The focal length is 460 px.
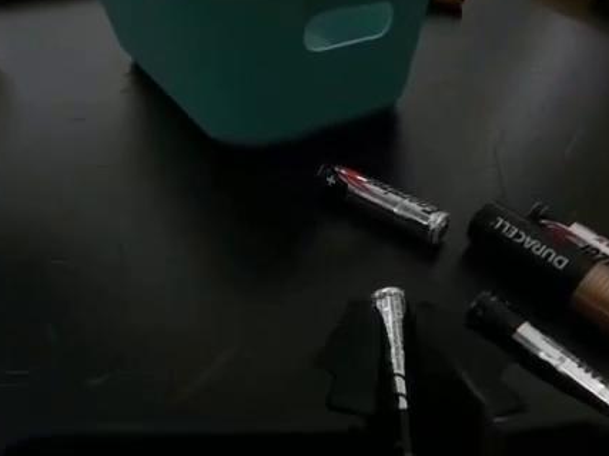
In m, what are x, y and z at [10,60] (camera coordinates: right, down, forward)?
(-0.124, -0.071, 0.211)

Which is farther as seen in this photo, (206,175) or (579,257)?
(206,175)

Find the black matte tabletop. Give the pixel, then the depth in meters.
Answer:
(106, 267), 0.119 meters

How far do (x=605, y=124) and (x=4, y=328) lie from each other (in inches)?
7.64

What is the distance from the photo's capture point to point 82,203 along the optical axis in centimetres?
13.8

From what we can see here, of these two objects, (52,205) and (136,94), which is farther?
(136,94)

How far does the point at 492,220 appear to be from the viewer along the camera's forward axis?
11.1cm

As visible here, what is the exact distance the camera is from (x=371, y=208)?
0.419 feet

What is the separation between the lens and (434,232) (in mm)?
114

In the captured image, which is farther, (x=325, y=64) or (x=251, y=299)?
(x=325, y=64)

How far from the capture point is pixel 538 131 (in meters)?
0.158

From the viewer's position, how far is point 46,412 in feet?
0.302

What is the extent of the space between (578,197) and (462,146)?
1.60 inches

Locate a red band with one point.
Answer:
[351, 178]

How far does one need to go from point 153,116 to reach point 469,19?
168 mm

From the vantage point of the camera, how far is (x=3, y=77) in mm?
200

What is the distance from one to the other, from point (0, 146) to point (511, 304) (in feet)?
0.541

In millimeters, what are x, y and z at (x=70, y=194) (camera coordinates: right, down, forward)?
(-68, -10, 142)

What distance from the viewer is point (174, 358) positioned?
0.324ft

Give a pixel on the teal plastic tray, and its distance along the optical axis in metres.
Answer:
(264, 46), 0.140 metres

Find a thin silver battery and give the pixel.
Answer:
[391, 337]
